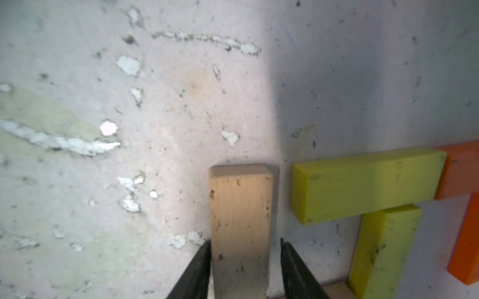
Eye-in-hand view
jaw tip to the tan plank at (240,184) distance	4.6 centimeters
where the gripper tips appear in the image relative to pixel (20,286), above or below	above
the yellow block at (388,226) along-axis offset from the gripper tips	1.0 centimeters
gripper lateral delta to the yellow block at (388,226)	right by 8.8 centimeters
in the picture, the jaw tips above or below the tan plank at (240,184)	below
